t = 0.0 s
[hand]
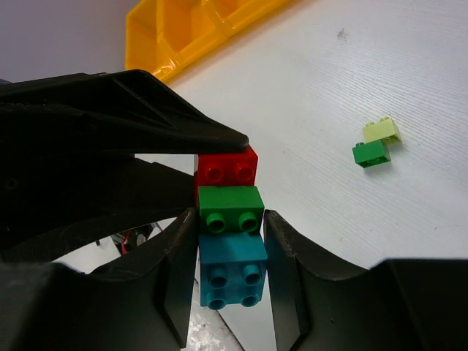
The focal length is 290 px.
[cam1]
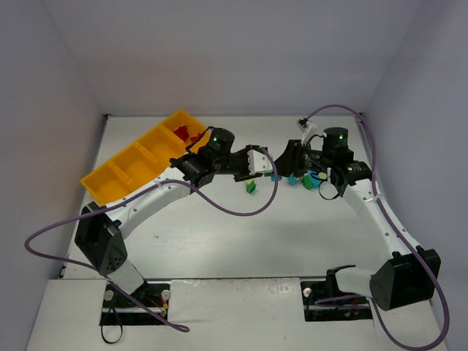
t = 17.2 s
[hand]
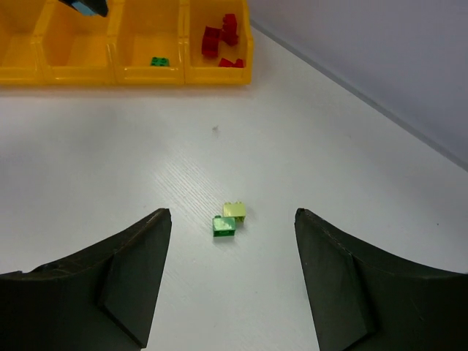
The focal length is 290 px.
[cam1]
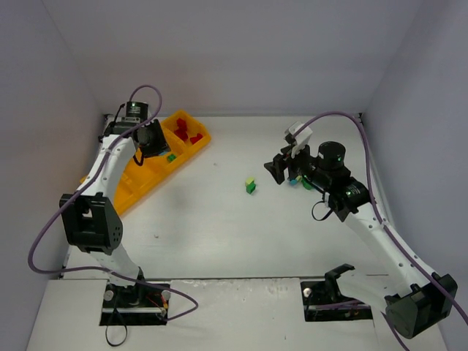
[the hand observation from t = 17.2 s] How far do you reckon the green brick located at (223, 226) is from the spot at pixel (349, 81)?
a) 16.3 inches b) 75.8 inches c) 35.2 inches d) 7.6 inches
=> a
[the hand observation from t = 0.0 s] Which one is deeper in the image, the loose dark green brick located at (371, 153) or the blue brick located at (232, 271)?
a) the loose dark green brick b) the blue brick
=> a
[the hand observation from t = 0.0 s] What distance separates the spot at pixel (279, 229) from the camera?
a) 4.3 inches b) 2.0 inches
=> a
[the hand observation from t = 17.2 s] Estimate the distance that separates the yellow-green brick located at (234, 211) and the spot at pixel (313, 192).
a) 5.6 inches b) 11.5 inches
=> a
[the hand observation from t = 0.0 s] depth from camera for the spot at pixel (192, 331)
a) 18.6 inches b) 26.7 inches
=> a
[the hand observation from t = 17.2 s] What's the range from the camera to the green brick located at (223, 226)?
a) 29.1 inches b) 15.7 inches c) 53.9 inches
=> b
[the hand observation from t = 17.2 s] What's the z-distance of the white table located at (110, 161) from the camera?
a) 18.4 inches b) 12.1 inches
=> a
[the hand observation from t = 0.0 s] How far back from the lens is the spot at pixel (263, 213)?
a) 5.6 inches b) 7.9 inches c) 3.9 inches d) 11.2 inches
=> a
